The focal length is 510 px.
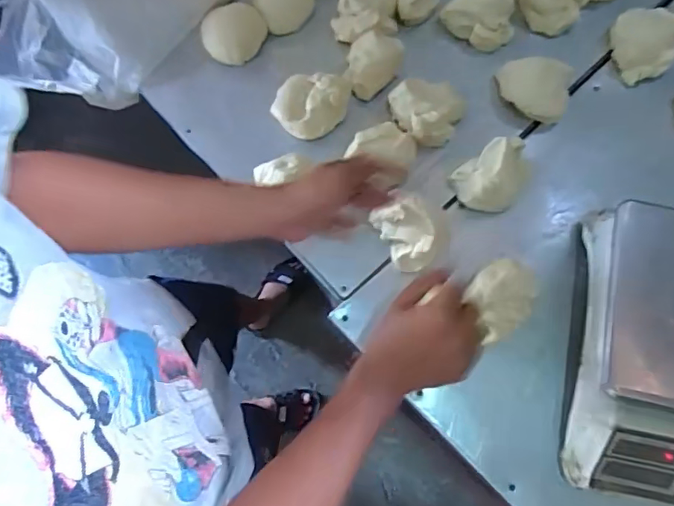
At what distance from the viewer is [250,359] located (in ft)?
4.627

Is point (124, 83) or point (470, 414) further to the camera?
point (124, 83)

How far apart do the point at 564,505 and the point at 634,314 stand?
0.245 meters

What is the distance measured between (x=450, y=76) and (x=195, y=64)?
39.5cm

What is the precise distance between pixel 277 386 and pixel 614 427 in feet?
3.261

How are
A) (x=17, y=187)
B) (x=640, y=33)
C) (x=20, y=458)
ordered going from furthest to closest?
(x=640, y=33) → (x=17, y=187) → (x=20, y=458)

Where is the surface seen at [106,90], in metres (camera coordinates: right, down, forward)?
(-0.359, -0.252, 0.786)

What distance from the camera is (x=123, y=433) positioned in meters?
0.350

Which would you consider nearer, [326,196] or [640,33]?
[326,196]

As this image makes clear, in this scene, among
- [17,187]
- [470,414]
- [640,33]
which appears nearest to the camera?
[17,187]

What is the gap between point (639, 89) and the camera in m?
0.731

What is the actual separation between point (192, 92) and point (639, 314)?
690 millimetres

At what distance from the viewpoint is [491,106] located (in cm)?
73.8

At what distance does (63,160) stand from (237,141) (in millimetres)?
345

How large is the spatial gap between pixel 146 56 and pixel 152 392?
605 mm

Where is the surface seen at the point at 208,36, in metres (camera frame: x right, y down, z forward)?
(-0.199, -0.334, 0.780)

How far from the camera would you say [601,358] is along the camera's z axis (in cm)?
57.6

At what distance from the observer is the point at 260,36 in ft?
2.507

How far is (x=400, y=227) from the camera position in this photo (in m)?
0.639

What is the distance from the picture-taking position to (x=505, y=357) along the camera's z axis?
2.120ft

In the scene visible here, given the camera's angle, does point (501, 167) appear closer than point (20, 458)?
No

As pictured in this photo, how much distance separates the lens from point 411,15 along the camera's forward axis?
0.747 meters

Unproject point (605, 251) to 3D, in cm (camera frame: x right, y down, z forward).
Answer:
(32.4, -0.1, 60.9)
